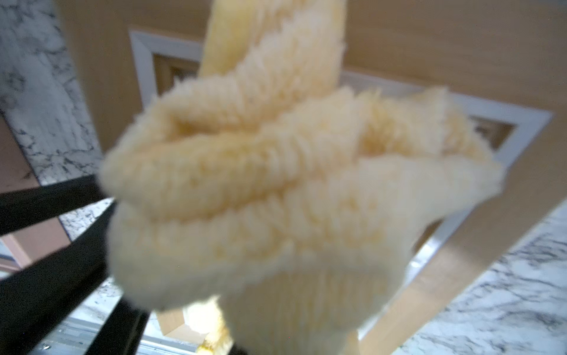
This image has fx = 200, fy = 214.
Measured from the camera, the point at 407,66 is 6 cm away.
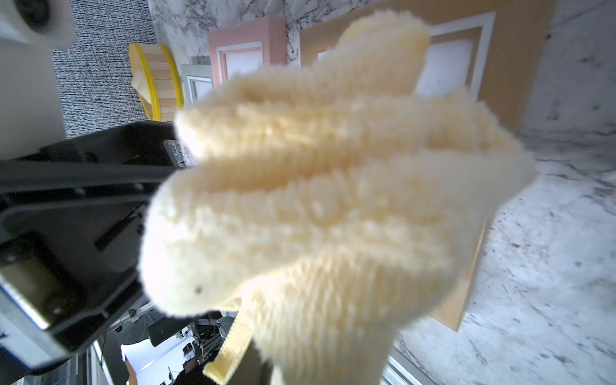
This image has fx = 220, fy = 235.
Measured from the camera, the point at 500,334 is 15 cm away.
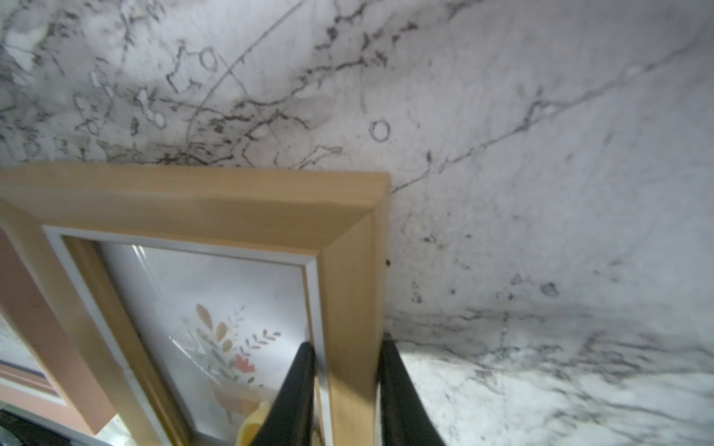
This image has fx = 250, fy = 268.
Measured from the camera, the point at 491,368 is 9 cm away.
